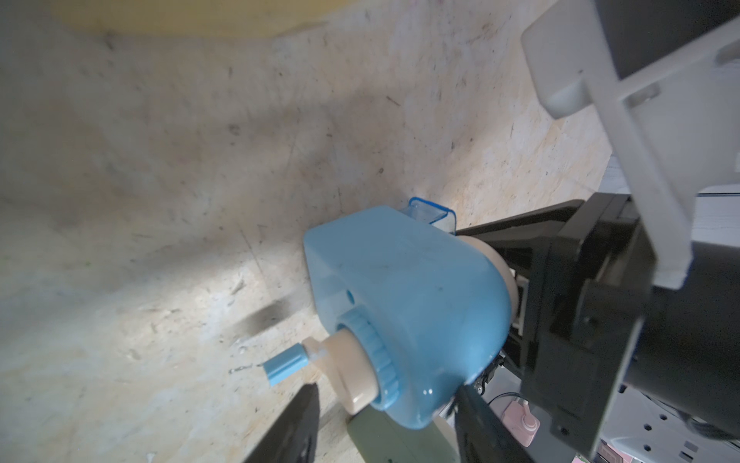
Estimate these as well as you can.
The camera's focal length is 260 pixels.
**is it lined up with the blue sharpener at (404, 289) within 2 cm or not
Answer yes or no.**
no

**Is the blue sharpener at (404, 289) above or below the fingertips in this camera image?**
In the camera image, the blue sharpener at (404, 289) is above the fingertips.

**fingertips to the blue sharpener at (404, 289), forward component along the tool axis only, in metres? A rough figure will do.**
Close to 0.01 m.

